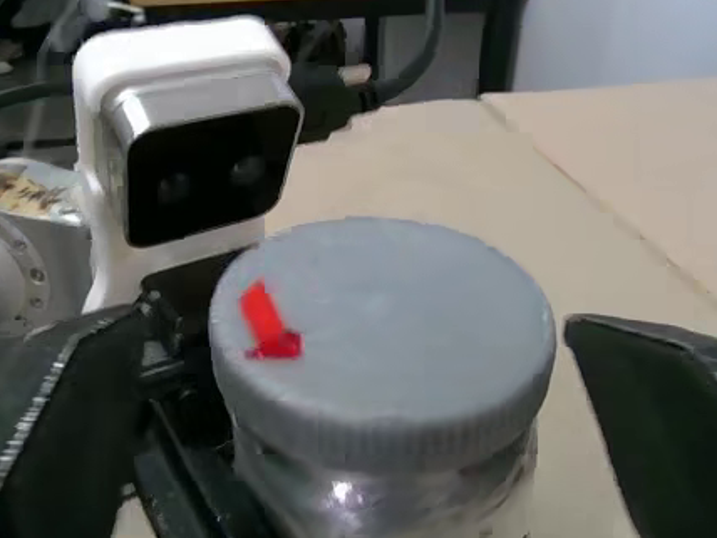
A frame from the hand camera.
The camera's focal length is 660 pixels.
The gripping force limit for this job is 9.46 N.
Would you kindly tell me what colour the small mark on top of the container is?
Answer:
The small mark is red.
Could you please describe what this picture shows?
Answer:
A close view from a gripper shows a capped clear container between dark fingers, with a white-mounted camera-like device and a pale tabletop behind it.
Let me know whether the lid at <376, 331> is farther from the camera than 2 inches. Reply YES or NO.
Answer:
YES.
Is the point at <307, 320> nearer the camera than the point at <14, 280> is? Reply YES or NO.
Answer:
YES.
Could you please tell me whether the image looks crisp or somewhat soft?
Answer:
The image looks somewhat soft, with blurry fine detail.
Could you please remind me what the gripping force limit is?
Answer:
It is 9.46 N.
